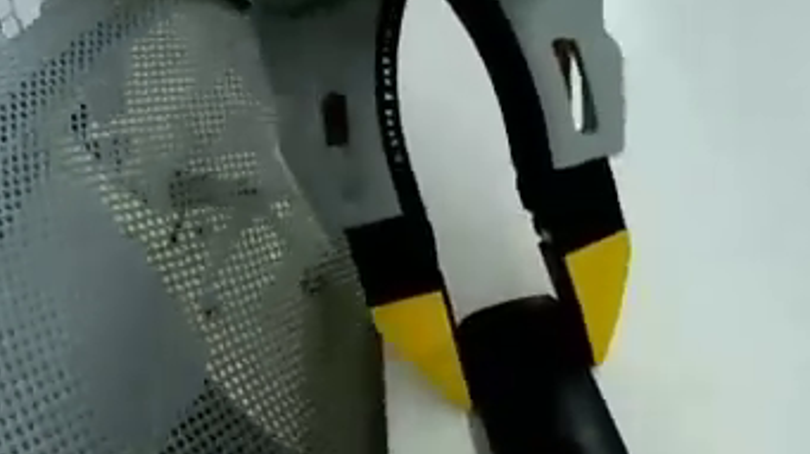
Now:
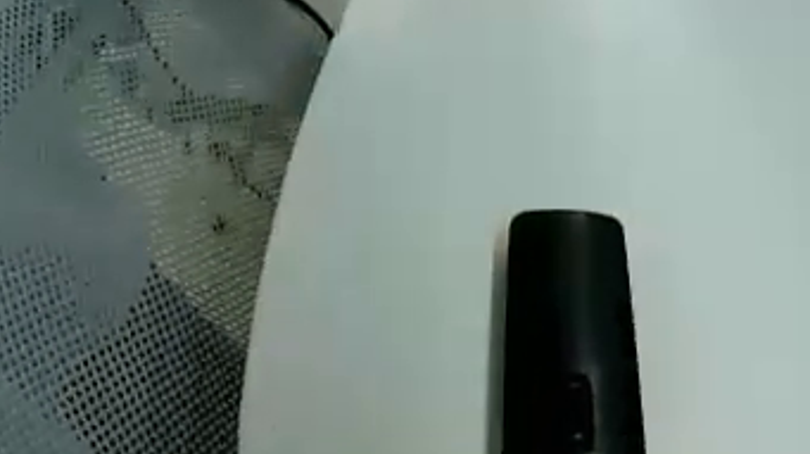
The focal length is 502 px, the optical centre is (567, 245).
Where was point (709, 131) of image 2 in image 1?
[757, 204]
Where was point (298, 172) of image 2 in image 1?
hidden
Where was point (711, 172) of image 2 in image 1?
[770, 242]
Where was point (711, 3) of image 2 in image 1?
[722, 78]
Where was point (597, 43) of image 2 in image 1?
[634, 126]
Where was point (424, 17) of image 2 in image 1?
[452, 105]
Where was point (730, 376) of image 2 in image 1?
out of view
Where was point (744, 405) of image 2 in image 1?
out of view
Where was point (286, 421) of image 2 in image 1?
out of view
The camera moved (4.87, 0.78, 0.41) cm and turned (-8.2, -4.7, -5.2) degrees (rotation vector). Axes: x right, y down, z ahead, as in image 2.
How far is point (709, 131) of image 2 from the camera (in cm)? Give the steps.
In image 1: (757, 204)
Lens distortion: too large to triangulate
Estimated depth ≈ 20.5 cm
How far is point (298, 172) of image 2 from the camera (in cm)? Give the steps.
In image 1: hidden, so can't triangulate
Estimated depth ≈ 19.2 cm
